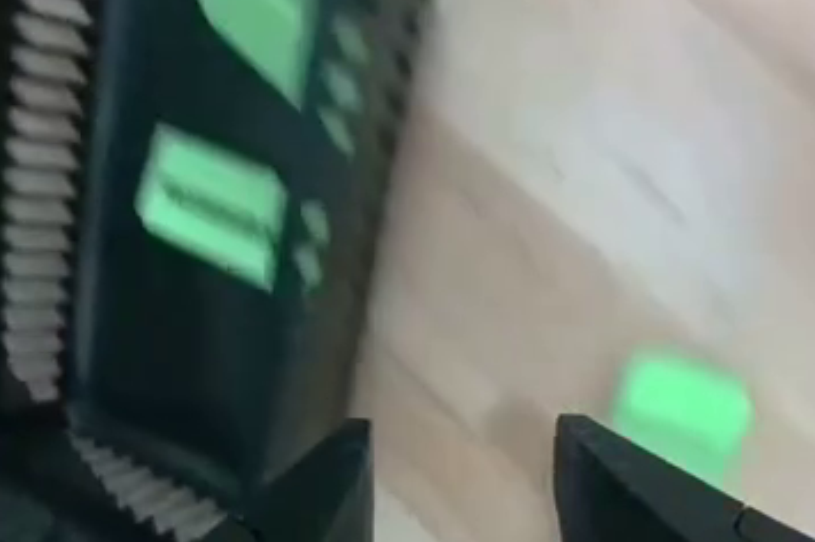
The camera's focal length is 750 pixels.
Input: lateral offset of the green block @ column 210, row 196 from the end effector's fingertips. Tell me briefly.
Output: Probably 5.2 cm left.
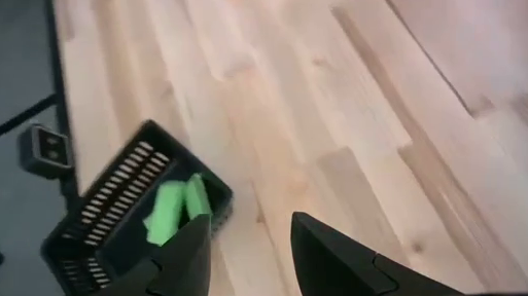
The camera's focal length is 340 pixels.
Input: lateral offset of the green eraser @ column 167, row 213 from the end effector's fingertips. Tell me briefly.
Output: Probably 6.3 cm left.
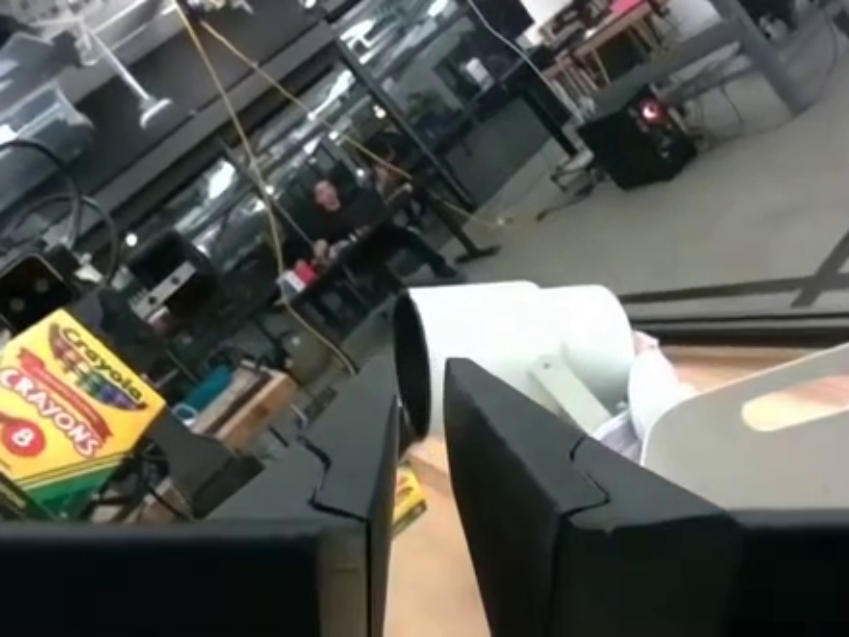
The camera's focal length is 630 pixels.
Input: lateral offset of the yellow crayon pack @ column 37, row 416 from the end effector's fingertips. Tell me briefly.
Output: Probably 15.4 cm left.
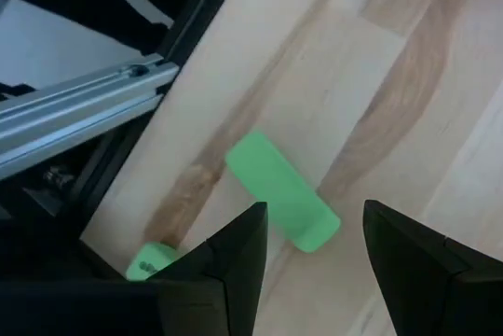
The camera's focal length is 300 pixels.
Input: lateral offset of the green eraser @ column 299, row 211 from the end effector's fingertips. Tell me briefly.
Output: Probably 0.8 cm left.
